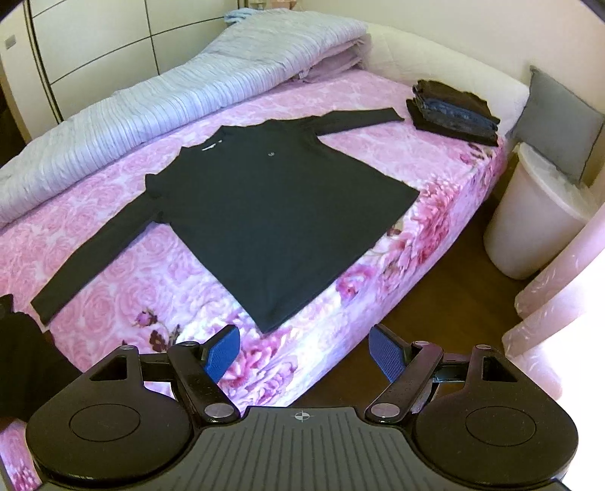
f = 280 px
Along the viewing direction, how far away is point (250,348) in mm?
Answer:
427 millimetres.
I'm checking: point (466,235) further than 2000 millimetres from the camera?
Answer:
No.
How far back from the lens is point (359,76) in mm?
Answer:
1184 millimetres.
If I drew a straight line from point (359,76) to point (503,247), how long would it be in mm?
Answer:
1101 millimetres.
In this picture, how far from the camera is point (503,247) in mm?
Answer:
1073 millimetres.
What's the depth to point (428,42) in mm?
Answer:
968 millimetres.
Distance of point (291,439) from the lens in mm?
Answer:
47 millimetres.
